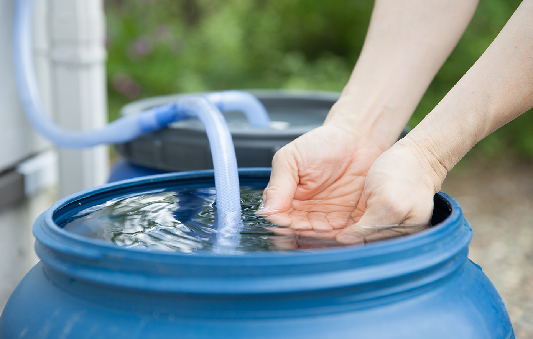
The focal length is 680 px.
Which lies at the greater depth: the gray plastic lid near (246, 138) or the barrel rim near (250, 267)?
The gray plastic lid.

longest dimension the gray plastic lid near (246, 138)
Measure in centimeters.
Maybe 46.5 centimetres.

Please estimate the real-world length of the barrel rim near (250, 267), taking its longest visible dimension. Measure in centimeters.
It measures roughly 39.7 centimetres.

